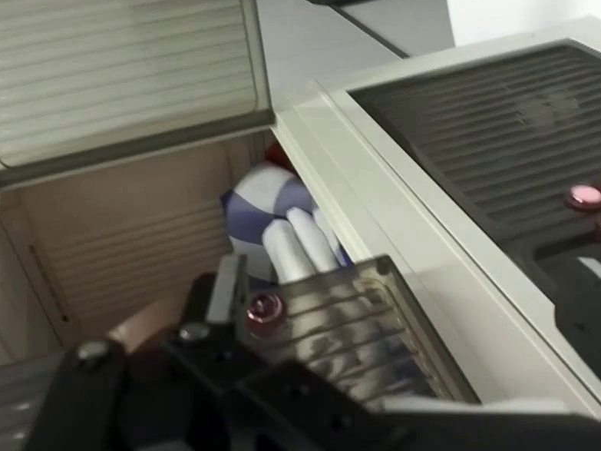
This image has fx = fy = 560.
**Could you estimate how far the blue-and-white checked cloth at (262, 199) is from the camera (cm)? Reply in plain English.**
Roughly 46.2 cm.

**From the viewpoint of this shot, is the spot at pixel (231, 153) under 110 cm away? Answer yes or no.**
Yes

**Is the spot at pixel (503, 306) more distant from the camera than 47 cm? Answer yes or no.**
No

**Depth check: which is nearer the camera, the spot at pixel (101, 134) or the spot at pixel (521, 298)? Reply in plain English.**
The spot at pixel (521, 298), it seems.

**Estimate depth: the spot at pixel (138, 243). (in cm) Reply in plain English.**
51.7 cm from the camera.

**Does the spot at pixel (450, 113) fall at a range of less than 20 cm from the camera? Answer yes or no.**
No

